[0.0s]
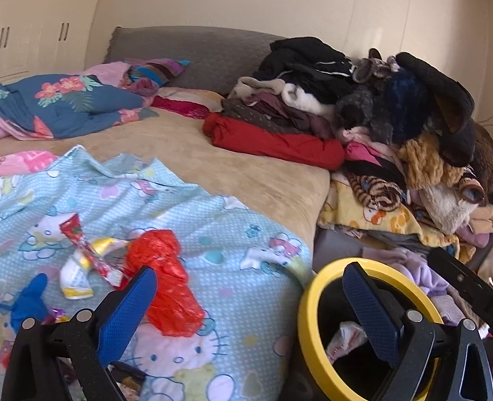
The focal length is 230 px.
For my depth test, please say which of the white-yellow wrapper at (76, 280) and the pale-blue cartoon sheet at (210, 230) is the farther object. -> the pale-blue cartoon sheet
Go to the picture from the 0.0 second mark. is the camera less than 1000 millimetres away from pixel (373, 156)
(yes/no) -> yes
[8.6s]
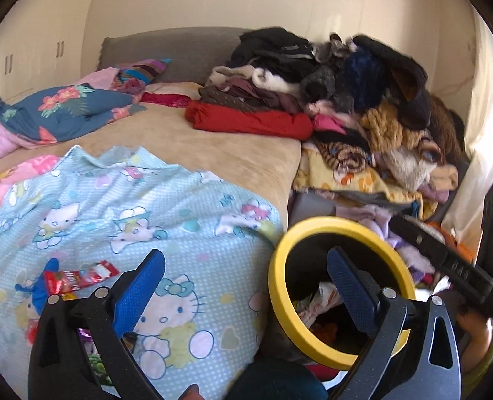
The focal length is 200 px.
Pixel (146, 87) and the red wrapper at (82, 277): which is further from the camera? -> pixel (146, 87)
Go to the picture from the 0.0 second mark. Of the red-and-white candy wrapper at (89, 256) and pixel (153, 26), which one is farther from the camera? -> pixel (153, 26)
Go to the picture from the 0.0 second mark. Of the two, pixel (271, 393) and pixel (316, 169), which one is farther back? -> pixel (316, 169)
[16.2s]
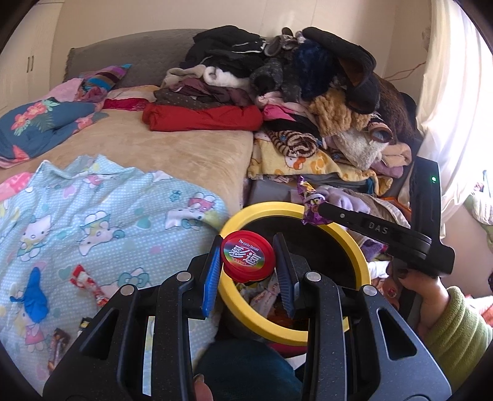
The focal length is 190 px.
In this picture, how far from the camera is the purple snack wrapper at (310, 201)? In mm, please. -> approx. 249 millimetres
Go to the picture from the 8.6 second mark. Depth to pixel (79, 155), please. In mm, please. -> approx. 357 millimetres
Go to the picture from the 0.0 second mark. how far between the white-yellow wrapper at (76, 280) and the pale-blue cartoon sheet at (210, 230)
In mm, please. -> approx. 217 millimetres
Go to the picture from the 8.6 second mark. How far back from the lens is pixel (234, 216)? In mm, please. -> approx. 312 millimetres
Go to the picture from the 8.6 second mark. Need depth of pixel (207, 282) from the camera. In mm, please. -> approx. 237 millimetres
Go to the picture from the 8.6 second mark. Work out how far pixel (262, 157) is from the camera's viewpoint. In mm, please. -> approx. 593 millimetres
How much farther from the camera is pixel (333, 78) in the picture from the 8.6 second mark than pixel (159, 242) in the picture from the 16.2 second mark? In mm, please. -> 411 millimetres
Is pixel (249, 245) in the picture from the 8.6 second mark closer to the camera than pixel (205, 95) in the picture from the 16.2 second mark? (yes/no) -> yes
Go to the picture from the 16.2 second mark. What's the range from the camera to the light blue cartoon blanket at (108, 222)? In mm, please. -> approx. 281 millimetres
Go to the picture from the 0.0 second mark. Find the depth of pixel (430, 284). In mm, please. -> approx. 480 millimetres
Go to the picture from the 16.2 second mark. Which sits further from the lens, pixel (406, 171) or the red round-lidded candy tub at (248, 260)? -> pixel (406, 171)
